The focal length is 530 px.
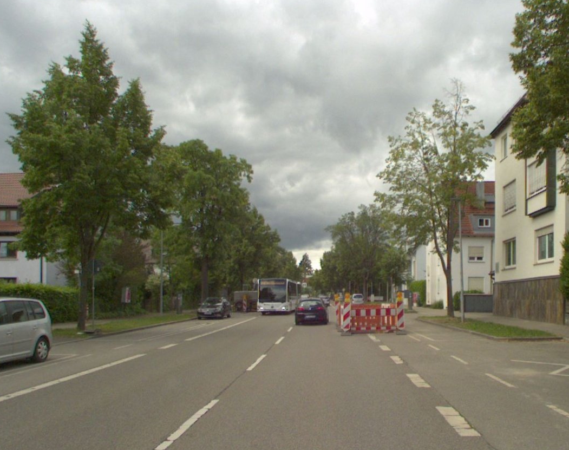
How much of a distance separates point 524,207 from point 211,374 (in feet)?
69.2

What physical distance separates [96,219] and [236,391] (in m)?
14.4

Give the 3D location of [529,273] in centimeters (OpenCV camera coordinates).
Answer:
(1211, 232, 2484)

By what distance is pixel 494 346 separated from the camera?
14245 millimetres

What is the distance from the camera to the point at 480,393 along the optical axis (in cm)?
757

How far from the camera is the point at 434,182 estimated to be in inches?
1005

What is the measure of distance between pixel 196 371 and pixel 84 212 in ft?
41.3

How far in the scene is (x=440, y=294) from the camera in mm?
48942

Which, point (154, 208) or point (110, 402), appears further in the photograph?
point (154, 208)

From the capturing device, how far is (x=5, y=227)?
44665 mm

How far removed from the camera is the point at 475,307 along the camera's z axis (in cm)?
3787

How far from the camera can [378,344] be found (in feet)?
52.1

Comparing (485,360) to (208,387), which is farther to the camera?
(485,360)

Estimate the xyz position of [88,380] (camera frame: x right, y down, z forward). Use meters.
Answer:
(-3.68, 2.93, 10.03)

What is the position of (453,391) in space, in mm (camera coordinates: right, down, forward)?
(2653, 2555, 7748)

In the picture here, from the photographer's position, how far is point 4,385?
32.3 ft

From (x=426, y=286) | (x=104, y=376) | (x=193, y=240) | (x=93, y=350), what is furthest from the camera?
(x=426, y=286)

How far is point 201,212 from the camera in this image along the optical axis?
4367 cm

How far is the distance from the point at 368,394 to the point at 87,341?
14.2m

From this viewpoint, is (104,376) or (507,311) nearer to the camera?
(104,376)

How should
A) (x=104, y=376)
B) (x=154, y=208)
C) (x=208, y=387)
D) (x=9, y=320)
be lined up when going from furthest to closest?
1. (x=154, y=208)
2. (x=9, y=320)
3. (x=104, y=376)
4. (x=208, y=387)

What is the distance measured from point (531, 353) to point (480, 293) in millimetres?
31285

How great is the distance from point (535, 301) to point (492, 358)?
13.7 m
